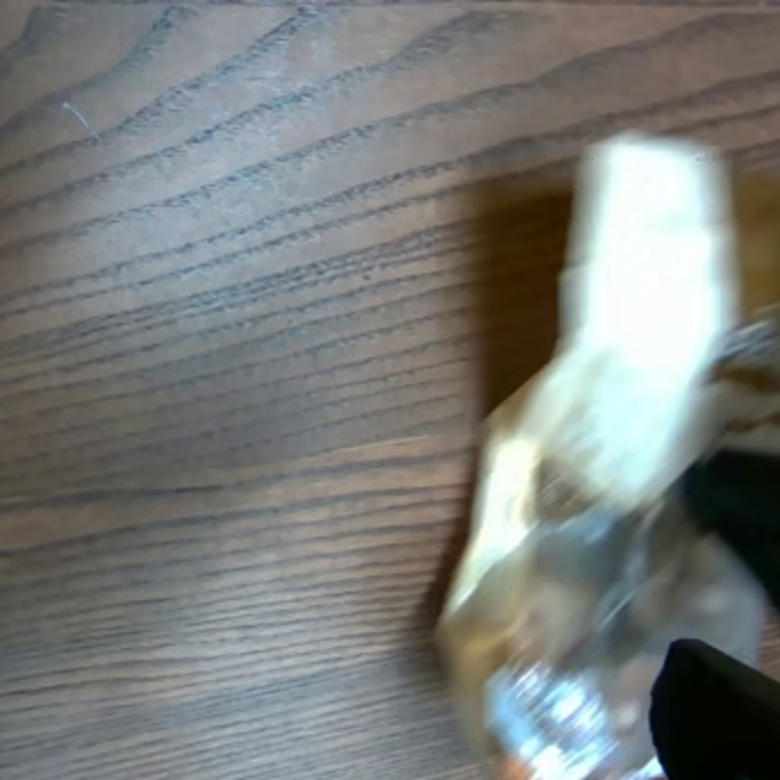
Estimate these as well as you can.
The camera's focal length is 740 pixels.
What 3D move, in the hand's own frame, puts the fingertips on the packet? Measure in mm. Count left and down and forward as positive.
[-118, -22, 132]
